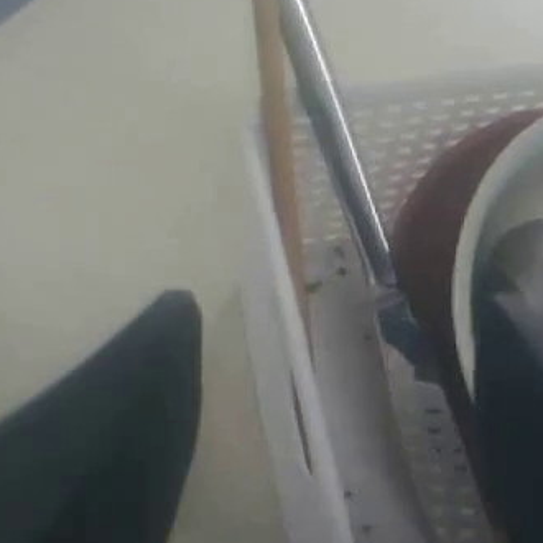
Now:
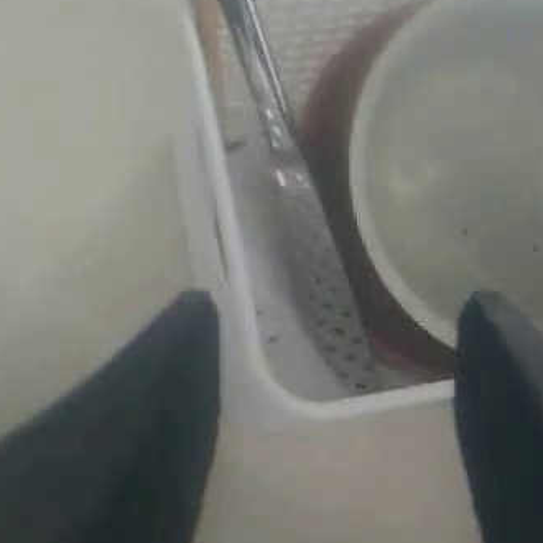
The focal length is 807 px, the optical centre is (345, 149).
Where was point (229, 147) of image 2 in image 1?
[306, 291]
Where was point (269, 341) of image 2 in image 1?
[361, 531]
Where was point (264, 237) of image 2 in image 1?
[351, 399]
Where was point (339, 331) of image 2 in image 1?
[450, 518]
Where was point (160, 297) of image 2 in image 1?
[235, 480]
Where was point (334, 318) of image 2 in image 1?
[443, 502]
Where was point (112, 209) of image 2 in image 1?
hidden
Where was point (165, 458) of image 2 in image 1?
on the gripper
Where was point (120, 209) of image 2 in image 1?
hidden
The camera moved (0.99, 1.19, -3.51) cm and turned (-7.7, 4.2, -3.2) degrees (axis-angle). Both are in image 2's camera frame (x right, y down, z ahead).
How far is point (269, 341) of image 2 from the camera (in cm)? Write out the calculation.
In image 1: (361, 531)
Lens distortion: small
Without the rotation = (361, 531) rotated by (7.7, -4.2, 3.2) degrees = (285, 405)
Disparity in y = 405 - 341 = 64 px
Pixels from centre = 405 - 149 = 256 px
Depth = (focal length * move down - pixels from centre * move ahead) / disparity = (807 * 1.19 - 256 * (-3.51)) / 64 = (960.33 - (-898.56)) / 64 = 1858.89 / 64 = 29.0 cm
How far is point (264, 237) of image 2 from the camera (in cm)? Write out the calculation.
In image 1: (351, 399)
Lens distortion: small
Without the rotation = (351, 399) rotated by (7.7, -4.2, 3.2) degrees = (282, 283)
Disparity in y = 283 - 237 = 46 px
Pixels from centre = 283 - 149 = 134 px
Depth = (focal length * move down - pixels from centre * move ahead) / disparity = (807 * 1.19 - 134 * (-3.51)) / 46 = (960.33 - (-470.34)) / 46 = 1430.67 / 46 = 31.1 cm
